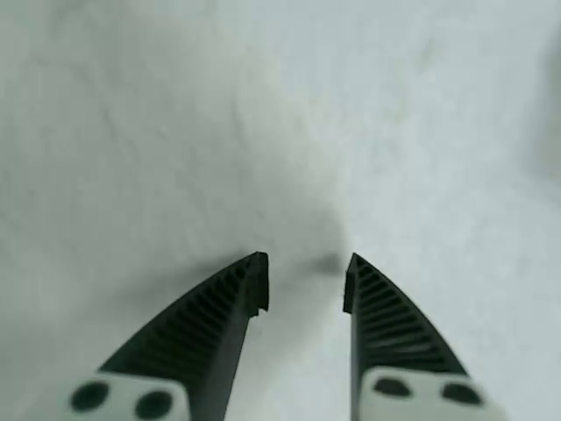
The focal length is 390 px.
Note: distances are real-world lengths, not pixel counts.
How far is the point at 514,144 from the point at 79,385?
0.140 m

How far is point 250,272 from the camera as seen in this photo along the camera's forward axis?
0.114 m

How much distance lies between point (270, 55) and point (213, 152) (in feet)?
0.113

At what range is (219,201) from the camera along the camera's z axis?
0.124 metres

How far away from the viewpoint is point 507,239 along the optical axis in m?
0.136

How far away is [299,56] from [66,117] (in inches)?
2.84

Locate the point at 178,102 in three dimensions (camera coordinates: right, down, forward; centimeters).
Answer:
(-3.4, -3.3, 12.0)

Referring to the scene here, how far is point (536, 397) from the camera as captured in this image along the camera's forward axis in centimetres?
14.3

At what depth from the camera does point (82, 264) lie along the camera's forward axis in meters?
0.122

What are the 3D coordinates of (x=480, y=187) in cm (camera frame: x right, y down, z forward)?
(6.4, -0.8, 13.3)

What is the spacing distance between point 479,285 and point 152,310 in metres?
0.109

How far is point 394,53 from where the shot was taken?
0.413 feet

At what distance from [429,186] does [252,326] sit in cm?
7.5

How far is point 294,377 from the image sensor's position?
13.2cm

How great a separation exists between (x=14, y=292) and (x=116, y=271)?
0.031m

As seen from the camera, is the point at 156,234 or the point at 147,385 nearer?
the point at 147,385

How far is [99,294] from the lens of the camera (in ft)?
0.404

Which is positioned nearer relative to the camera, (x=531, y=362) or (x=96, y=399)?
(x=96, y=399)

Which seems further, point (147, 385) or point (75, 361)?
point (75, 361)

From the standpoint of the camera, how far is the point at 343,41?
124 millimetres

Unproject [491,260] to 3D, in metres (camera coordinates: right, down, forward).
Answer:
(0.069, 0.017, 0.136)
